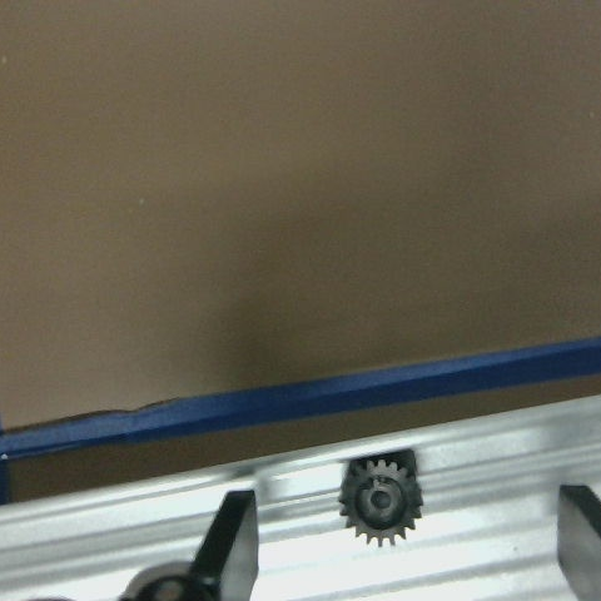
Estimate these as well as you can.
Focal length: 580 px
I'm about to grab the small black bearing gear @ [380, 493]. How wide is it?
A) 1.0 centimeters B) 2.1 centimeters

B) 2.1 centimeters

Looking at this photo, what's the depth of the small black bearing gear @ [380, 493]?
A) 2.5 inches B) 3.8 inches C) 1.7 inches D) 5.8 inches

D) 5.8 inches

